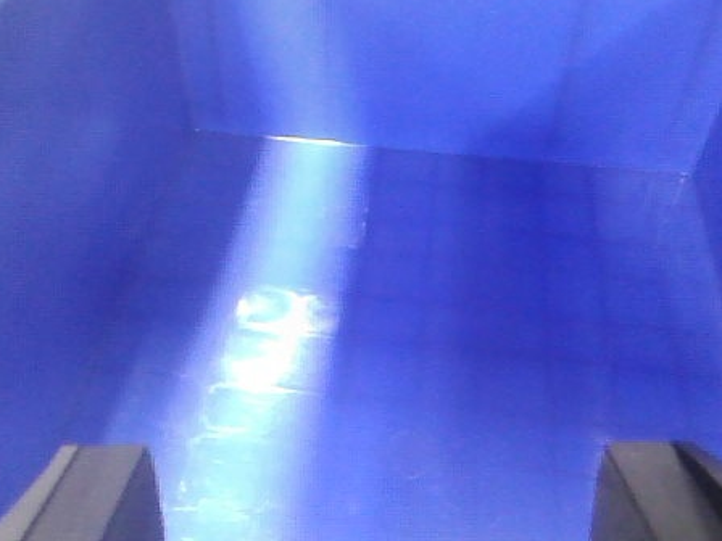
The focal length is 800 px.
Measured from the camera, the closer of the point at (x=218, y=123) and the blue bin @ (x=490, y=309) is the blue bin @ (x=490, y=309).
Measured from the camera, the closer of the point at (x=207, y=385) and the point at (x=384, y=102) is the point at (x=207, y=385).
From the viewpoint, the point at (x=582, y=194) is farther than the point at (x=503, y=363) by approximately 9 centimeters.
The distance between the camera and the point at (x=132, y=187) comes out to 41 centimeters.
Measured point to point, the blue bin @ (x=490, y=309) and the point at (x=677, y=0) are 19 centimeters apart.
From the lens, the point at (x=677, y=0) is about 42 centimeters away.
